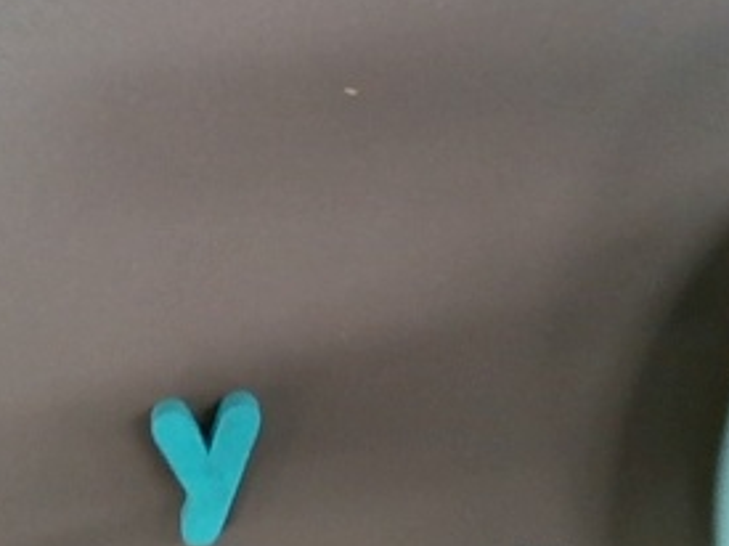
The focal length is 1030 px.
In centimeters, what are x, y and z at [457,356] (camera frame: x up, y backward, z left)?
(-1.9, -23.7, -2.1)

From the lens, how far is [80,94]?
0.686ft

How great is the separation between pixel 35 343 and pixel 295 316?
57 millimetres

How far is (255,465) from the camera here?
23.5 centimetres

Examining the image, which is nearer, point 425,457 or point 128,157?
point 128,157

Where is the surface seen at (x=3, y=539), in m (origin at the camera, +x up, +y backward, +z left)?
(-0.060, -0.229, 0.081)

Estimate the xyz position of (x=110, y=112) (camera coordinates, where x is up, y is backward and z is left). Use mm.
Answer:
(34, -211, 54)

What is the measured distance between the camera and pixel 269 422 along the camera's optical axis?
0.765 ft

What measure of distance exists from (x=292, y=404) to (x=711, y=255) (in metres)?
0.101

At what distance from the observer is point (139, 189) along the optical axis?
8.50 inches

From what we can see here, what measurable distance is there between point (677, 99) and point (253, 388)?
0.114m

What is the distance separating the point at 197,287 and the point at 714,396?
124mm

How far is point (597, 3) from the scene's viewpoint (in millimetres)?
223

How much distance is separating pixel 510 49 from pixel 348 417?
8.9 centimetres

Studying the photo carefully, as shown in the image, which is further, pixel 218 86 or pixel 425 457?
pixel 425 457

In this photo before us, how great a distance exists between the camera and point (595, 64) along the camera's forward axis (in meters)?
0.226

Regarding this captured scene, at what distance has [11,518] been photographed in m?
0.229

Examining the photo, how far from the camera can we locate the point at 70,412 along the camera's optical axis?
8.85 inches

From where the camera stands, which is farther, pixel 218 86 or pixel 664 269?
pixel 664 269

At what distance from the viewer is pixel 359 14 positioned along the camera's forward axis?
21.5cm
